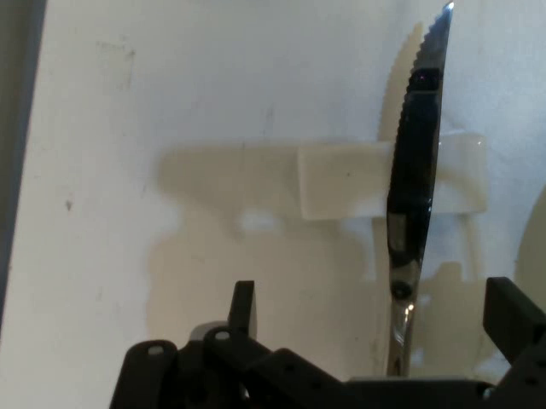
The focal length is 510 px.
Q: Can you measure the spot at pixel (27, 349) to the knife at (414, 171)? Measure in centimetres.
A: 20.9 cm
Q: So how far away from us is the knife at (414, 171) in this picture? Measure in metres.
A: 0.202 m
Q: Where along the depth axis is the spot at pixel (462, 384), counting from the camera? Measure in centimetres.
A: 10.2 cm
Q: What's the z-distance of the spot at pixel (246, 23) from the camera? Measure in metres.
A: 0.226 m
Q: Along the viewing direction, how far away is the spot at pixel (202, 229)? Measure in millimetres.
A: 242 mm
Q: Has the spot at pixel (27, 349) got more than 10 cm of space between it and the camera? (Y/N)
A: Y
